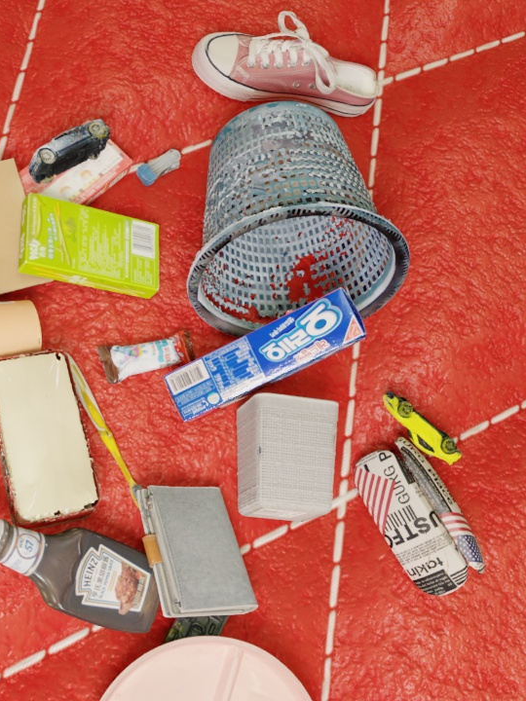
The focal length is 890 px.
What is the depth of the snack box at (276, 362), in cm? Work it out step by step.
Opposite edges: (174, 402), (357, 310)
True size ≈ 21.0 cm
Size in the image = √((357 - 174)² + (402 - 310)²) = 205 px
Distance from the camera = focal length · true size / size in the image = 890 · 21.0 / 205 = 91.2 cm
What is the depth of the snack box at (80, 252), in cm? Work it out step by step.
Opposite edges: (20, 231), (158, 261)
True size ≈ 15.3 cm
Size in the image = √((158 - 20)² + (261 - 231)²) = 141 px
Distance from the camera = focal length · true size / size in the image = 890 · 15.3 / 141 = 96.6 cm
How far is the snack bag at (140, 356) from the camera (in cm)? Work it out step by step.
Opposite edges: (103, 366), (191, 342)
True size ≈ 9.8 cm
Size in the image = √((191 - 103)² + (366 - 342)²) = 91 px
Distance from the camera = focal length · true size / size in the image = 890 · 9.8 / 91 = 95.8 cm
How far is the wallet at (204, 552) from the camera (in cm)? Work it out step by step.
Opposite edges: (175, 487), (212, 616)
True size ≈ 13.1 cm
Size in the image = √((212 - 175)² + (616 - 487)²) = 134 px
Distance from the camera = focal length · true size / size in the image = 890 · 13.1 / 134 = 87.0 cm
